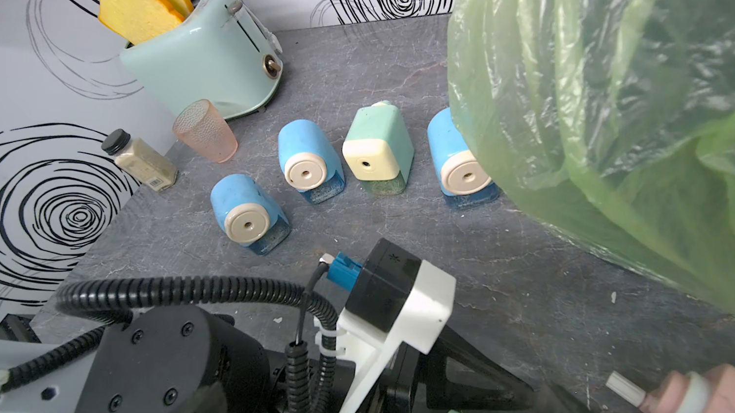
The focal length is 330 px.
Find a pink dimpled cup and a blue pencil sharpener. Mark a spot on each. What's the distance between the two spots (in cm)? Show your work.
Pink dimpled cup: at (199, 128), depth ≈ 51.0 cm
Blue pencil sharpener: at (310, 163), depth ≈ 37.3 cm
Gap in the image plane ≈ 21.3 cm
Depth gap = 51.0 - 37.3 = 13.7 cm
Total distance = √(gap in the image plane² + depth gap²) = √(21.3² + 13.7²) = 25.3 cm
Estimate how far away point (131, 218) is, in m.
0.594
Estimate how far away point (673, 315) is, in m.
0.243
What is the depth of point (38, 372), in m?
0.169
